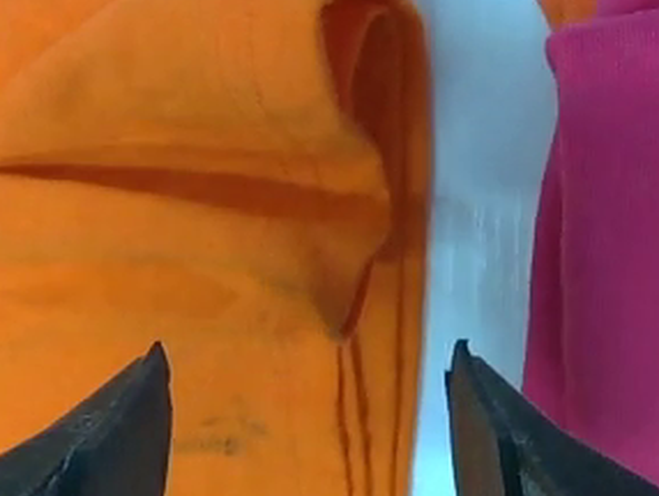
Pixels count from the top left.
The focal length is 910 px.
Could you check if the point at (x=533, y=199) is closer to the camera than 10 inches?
yes
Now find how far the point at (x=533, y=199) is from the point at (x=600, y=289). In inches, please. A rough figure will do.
~2 inches
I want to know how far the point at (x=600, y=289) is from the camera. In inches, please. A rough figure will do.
~6 inches
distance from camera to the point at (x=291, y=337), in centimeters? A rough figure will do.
~21 centimeters
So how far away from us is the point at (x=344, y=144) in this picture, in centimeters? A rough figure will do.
~17 centimeters
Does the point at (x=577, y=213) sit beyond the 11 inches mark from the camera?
no
